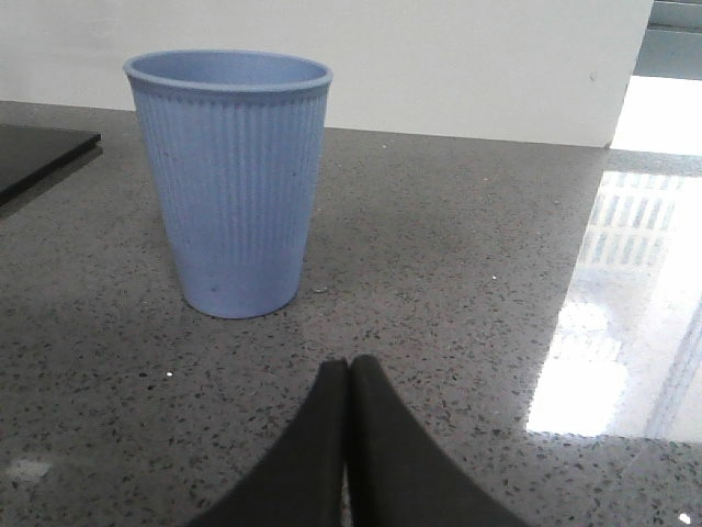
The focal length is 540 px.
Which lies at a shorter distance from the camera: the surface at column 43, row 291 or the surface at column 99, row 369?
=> The surface at column 99, row 369
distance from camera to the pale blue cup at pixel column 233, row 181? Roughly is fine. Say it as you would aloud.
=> Eight inches
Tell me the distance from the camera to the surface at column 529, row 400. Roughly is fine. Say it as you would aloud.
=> Eight inches
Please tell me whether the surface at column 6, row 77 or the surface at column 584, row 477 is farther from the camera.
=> The surface at column 6, row 77
